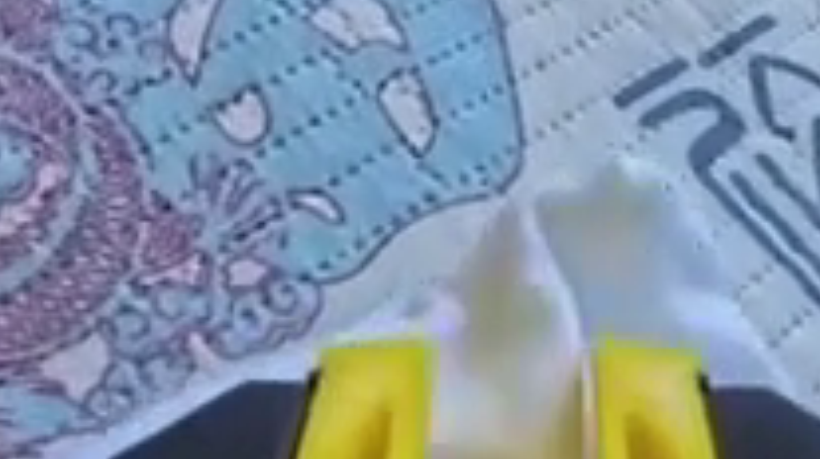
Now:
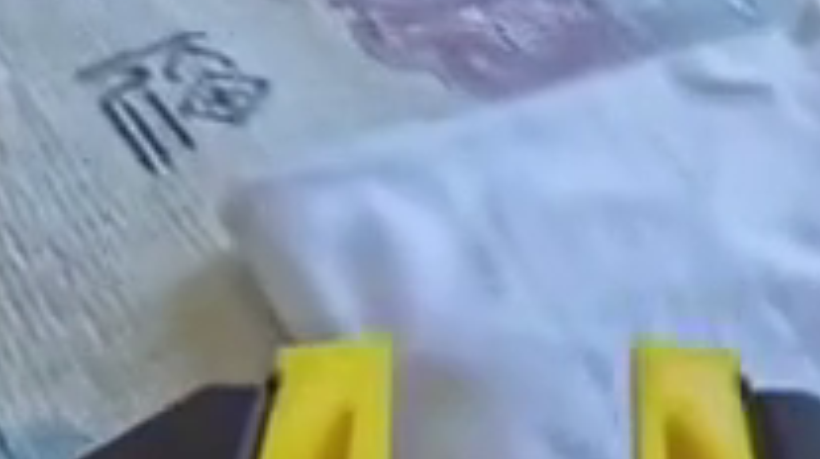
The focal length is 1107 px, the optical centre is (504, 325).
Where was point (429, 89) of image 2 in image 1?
out of view
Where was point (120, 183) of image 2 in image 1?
out of view
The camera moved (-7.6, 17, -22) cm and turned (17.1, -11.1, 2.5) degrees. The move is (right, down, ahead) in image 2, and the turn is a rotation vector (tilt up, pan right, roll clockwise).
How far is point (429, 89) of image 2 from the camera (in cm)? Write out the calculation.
Same point in image 1: out of view, so can't triangulate
Estimated depth ≈ 40.9 cm
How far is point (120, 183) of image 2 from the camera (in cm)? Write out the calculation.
Same point in image 1: out of view, so can't triangulate
Estimated depth ≈ 36.2 cm
